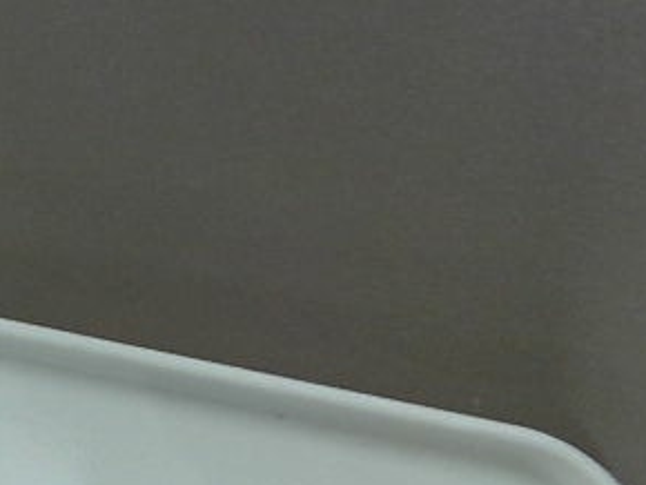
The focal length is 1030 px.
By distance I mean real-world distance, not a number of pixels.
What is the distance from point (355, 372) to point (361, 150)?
4.8 centimetres

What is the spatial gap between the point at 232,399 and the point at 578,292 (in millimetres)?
77

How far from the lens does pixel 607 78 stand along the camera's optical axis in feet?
0.717

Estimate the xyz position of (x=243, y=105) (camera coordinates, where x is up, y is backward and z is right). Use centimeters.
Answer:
(3.0, -22.9, -1.7)

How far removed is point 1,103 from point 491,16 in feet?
0.365

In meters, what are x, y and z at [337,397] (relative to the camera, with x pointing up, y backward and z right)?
(-0.033, -0.216, 0.003)

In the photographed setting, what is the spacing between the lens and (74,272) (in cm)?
23.3

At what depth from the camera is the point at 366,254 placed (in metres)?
0.224

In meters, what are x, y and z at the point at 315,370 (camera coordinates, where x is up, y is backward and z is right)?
(-0.028, -0.225, -0.002)

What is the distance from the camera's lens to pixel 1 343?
231 mm

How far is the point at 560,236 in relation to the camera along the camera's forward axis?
0.718ft

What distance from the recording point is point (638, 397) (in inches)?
8.50

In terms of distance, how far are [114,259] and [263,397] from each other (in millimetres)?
47

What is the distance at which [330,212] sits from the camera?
8.88 inches

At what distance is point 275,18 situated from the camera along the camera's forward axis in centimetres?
22.8

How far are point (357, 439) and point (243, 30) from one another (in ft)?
0.305

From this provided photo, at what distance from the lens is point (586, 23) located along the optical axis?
0.720 ft

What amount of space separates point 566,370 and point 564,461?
0.021 metres
